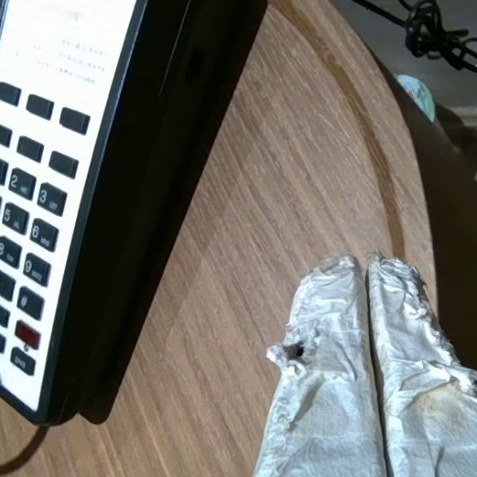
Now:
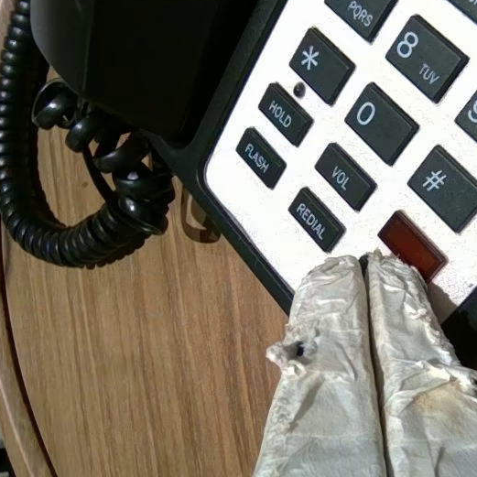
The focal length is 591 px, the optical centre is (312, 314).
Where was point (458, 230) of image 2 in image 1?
[34, 317]
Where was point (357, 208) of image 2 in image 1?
[2, 324]
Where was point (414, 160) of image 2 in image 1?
[14, 294]
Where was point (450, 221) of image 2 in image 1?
[31, 314]
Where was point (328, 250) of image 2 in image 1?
out of view
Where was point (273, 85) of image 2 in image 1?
out of view
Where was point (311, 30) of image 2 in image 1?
out of view
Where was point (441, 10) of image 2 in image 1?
[3, 230]
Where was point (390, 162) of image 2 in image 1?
[6, 298]
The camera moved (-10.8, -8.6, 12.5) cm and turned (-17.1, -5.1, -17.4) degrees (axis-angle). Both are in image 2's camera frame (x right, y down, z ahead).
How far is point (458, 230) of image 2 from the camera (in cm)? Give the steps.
In image 1: (34, 317)
Lens distortion: small
Without the rotation = (34, 317) rotated by (17.1, 5.1, 17.4) degrees = (119, 62)
Disparity in x = 119 - 458 = -339 px
Pixels from centre = 119 - 312 = -193 px
Depth = (focal length * move right - pixels from centre * move ahead) / disparity = (591 * (-10.8) - (-193) * 12.5) / (-339) = (-6382.8 - (-2412.5)) / (-339) = -3970.3 / (-339) = 11.7 cm
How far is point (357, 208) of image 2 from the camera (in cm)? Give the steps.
In image 1: (2, 324)
Lens distortion: small
Without the rotation = (2, 324) rotated by (17.1, 5.1, 17.4) degrees = (87, 60)
Disparity in x = 87 - 357 = -270 px
Pixels from centre = 87 - 312 = -225 px
Depth = (focal length * move right - pixels from centre * move ahead) / disparity = (591 * (-10.8) - (-225) * 12.5) / (-270) = (-6382.8 - (-2812.5)) / (-270) = -3570.3 / (-270) = 13.2 cm
